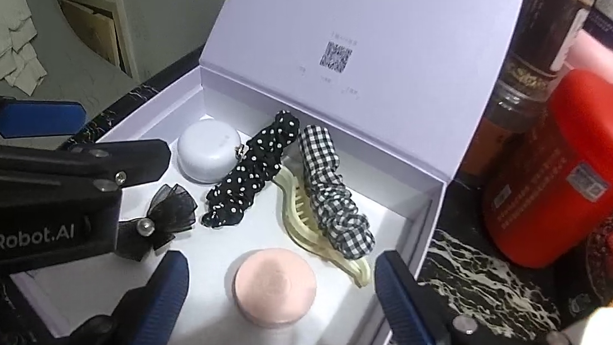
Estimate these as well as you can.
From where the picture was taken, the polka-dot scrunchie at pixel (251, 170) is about 24.4 cm away.
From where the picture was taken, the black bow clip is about 20.7 cm away.
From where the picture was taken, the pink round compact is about 19.8 cm away.
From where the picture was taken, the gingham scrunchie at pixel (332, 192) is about 20.9 cm away.
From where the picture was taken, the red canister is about 16.7 cm away.
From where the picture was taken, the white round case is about 24.6 cm away.
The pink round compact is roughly 5.1 cm across.
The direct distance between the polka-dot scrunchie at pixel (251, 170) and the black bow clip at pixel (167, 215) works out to 6.8 cm.
